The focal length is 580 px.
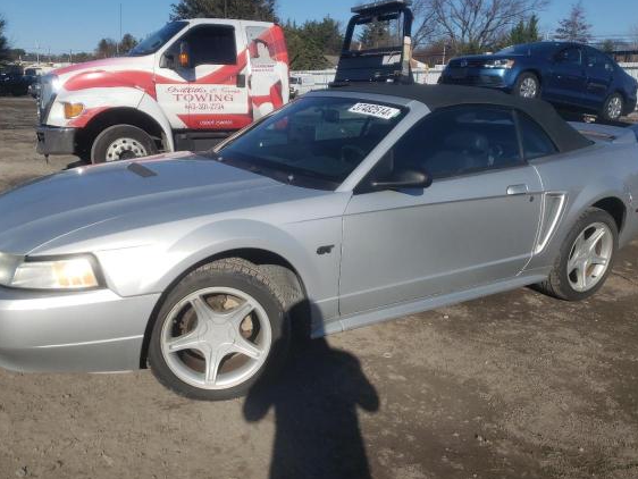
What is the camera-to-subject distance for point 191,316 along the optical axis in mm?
2818

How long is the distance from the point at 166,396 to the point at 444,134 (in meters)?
2.22

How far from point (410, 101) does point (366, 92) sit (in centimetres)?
45

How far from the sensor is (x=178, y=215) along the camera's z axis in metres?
2.71

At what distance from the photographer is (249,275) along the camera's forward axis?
9.17ft

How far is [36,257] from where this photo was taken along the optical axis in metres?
2.47

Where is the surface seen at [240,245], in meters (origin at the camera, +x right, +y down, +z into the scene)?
(-0.37, 0.03, 2.73)

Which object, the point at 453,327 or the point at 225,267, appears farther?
the point at 453,327

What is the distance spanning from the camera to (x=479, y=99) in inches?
151

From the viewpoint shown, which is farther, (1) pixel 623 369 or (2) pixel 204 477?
(1) pixel 623 369

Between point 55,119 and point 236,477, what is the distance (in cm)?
568

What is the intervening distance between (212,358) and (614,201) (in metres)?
3.31

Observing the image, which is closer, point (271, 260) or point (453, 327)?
point (271, 260)

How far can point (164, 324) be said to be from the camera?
2667 mm

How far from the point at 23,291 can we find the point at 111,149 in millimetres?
4775

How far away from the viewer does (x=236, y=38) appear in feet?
25.6

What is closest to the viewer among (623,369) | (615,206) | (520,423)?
(520,423)

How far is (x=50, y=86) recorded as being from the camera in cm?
689

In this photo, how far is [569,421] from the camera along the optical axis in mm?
2893

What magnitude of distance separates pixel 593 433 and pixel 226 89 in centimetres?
620

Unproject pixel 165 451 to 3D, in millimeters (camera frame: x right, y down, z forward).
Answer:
(-668, 918, 2501)

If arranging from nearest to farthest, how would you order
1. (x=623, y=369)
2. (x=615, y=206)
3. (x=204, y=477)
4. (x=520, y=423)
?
(x=204, y=477)
(x=520, y=423)
(x=623, y=369)
(x=615, y=206)

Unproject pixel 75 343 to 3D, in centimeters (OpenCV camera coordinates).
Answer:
(-106, 45, 249)
